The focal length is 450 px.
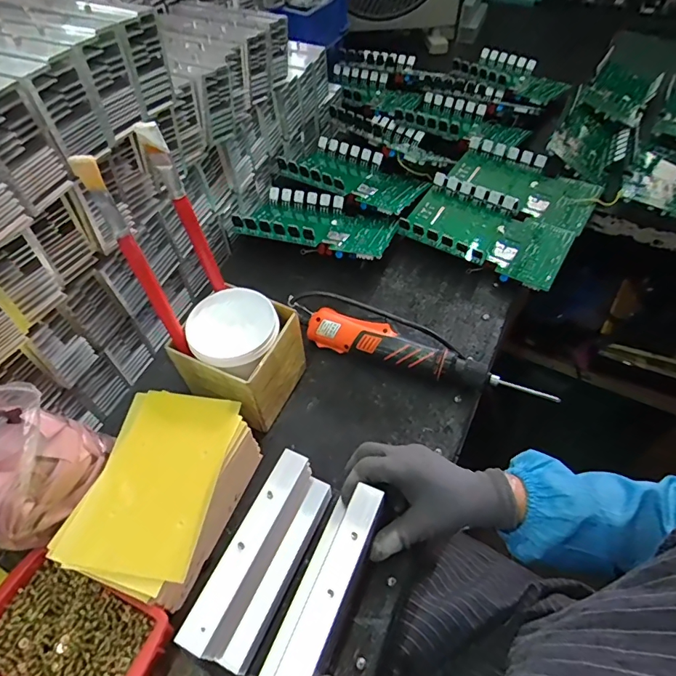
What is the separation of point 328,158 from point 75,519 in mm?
675

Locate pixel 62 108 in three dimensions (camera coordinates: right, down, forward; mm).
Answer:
(-218, -182, 359)

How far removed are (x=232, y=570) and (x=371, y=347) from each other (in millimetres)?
285

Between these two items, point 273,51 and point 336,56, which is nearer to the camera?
point 273,51

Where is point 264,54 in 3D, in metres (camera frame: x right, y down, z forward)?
(-0.097, -0.375, 0.598)

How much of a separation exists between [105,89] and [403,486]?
43.8 centimetres

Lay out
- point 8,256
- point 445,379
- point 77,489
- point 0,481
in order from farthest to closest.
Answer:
point 445,379, point 77,489, point 8,256, point 0,481

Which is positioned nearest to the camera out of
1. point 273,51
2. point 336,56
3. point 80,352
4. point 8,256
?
point 8,256

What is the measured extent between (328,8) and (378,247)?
57.7cm

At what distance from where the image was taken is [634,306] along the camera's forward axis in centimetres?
98.9

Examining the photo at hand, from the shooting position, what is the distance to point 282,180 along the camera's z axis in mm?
744

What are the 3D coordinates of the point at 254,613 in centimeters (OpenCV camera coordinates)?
(-7.5, 24.7, 40.5)

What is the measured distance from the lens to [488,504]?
412 mm

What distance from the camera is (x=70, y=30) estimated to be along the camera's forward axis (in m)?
0.365

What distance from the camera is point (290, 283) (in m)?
0.693

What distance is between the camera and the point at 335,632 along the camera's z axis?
401mm

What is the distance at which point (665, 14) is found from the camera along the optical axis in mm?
1044

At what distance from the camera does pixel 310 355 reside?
23.16 inches

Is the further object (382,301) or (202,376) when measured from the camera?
(382,301)

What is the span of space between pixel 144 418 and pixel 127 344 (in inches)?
5.53

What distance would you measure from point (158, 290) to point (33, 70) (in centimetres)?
18.8

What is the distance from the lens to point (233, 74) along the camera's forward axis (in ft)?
1.837

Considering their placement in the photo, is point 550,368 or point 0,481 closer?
point 0,481
